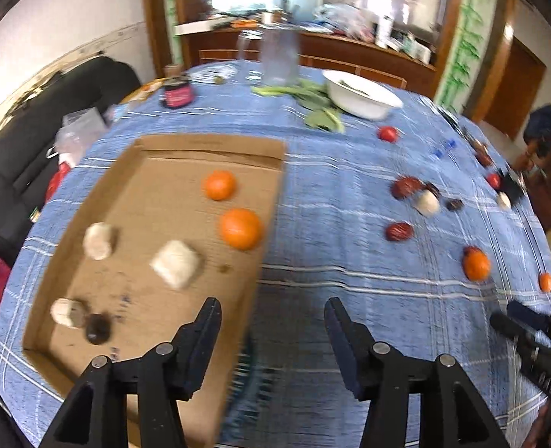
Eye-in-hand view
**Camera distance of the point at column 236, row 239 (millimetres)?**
Somewhere near 189 mm.

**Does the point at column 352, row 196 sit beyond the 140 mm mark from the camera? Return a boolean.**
True

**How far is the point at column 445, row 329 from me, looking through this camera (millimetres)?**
That's 162 mm.

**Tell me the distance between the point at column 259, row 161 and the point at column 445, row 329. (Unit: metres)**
I'd say 0.27 m.

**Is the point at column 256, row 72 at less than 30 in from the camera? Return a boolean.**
True

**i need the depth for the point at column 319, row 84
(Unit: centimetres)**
41 cm from the camera.

